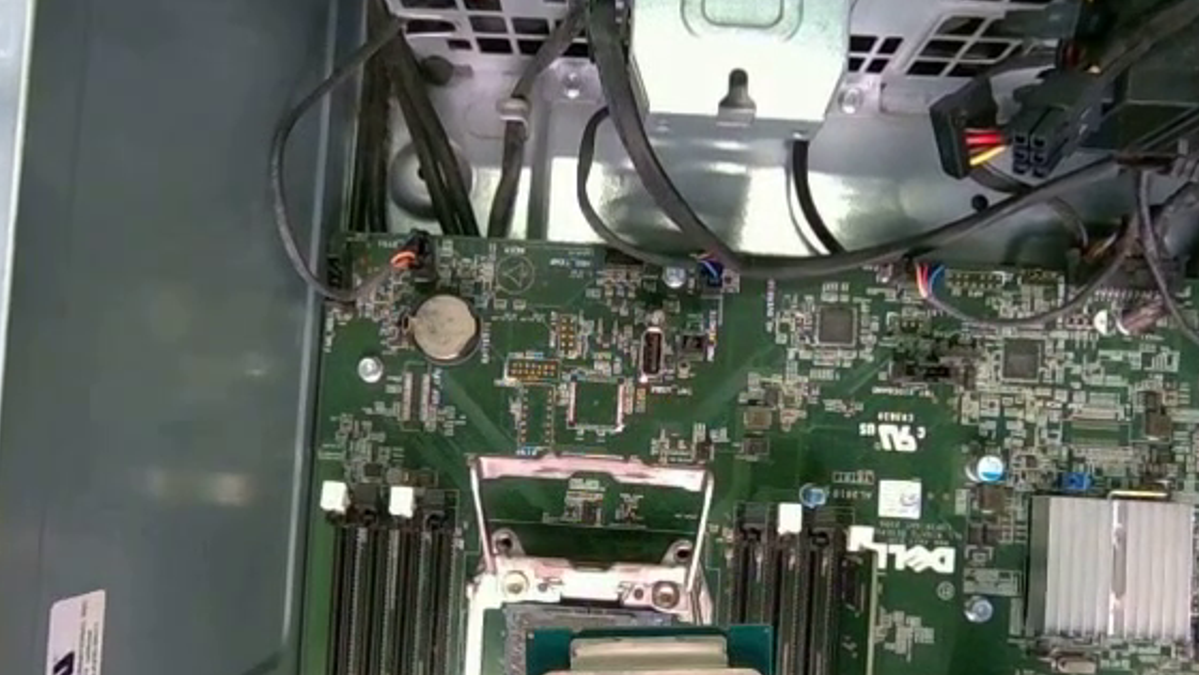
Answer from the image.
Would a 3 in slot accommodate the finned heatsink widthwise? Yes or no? yes
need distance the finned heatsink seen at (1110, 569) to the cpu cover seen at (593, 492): 6.2 in
